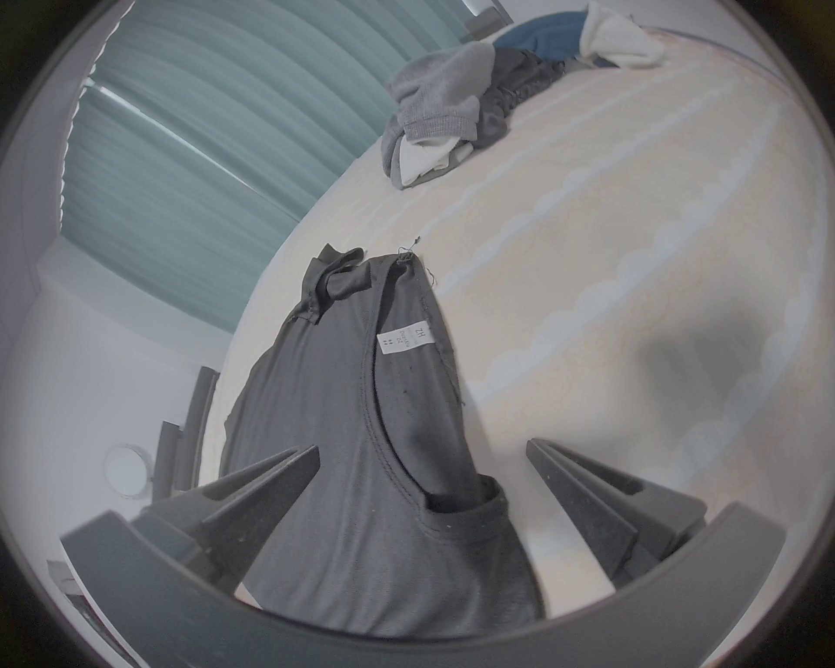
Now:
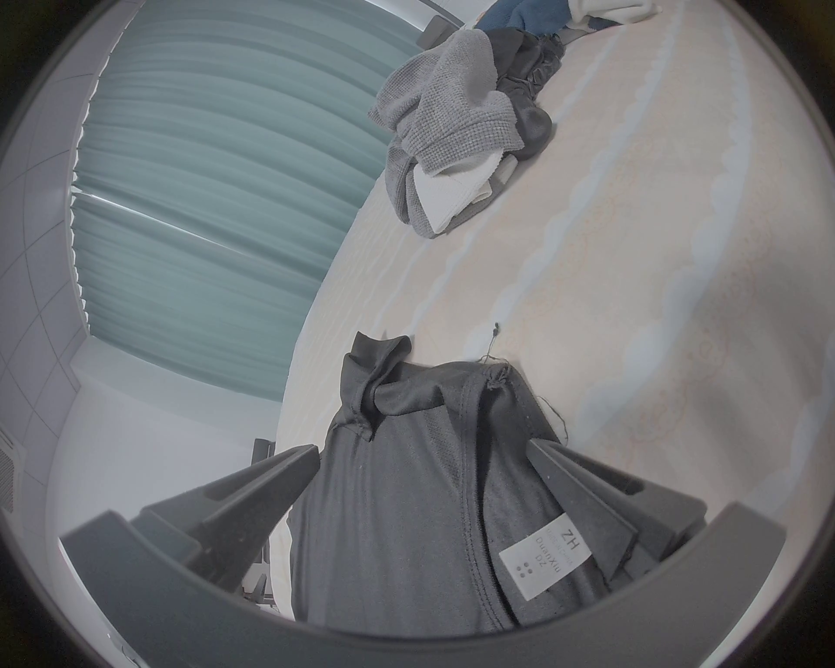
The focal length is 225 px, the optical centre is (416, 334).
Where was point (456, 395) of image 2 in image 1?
[377, 268]
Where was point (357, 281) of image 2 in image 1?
[336, 217]
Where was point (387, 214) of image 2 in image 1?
[377, 167]
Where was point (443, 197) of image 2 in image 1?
[414, 160]
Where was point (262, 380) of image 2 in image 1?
[219, 308]
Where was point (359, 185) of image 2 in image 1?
[361, 134]
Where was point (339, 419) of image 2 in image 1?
[295, 309]
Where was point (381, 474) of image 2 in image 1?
[318, 343]
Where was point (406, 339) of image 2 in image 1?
[360, 250]
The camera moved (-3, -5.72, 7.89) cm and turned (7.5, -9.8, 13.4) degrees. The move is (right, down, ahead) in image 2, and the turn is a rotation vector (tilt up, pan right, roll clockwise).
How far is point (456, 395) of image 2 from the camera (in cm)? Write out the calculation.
In image 1: (377, 268)
Lens distortion: small
Corrected for the turn = (377, 268) rotated by (-7.5, 9.8, -13.4) degrees = (406, 306)
Shift in y = 306 - 395 = -89 px
Pixels from centre = 306 - 334 = -28 px
Depth = (focal length * move down - pixels from centre * move ahead) / shift = (225 * (-5.72) - (-28) * 7.89) / (-89) = (-1287 - (-220.92)) / (-89) = -1066.08 / (-89) = 12.0 cm
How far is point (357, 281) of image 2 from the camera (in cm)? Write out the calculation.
In image 1: (336, 217)
Lens distortion: too large to triangulate
Depth: about 46.2 cm
